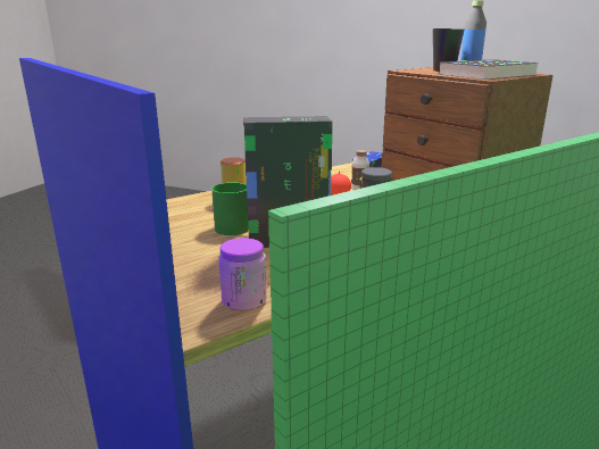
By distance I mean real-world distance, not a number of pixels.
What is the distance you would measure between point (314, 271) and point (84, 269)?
0.81 m

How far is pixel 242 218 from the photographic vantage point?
47.95 inches

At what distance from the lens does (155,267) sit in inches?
28.74

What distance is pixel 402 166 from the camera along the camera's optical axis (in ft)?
4.96

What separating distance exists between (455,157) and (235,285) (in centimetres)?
76.0

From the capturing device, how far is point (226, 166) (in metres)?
1.36

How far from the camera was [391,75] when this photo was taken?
1472 mm

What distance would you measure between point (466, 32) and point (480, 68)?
253 millimetres

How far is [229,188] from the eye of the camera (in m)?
1.26

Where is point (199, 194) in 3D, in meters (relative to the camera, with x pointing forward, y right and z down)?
(1.506, -0.286, -0.084)

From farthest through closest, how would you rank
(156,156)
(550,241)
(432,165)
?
(432,165)
(550,241)
(156,156)

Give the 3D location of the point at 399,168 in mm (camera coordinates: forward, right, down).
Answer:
(1525, 293, -163)

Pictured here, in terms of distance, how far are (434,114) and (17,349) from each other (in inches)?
80.86

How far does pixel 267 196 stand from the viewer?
1112 mm

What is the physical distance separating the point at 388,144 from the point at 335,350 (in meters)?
1.10

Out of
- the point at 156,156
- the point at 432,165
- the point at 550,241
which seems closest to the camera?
the point at 156,156

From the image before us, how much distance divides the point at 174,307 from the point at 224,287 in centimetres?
15.5

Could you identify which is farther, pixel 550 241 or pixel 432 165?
pixel 432 165

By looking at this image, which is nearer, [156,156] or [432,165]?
[156,156]

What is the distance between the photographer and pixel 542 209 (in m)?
0.69

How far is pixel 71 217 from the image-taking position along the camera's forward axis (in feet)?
3.67

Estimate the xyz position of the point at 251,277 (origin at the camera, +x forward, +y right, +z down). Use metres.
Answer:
(0.877, -0.080, 0.090)
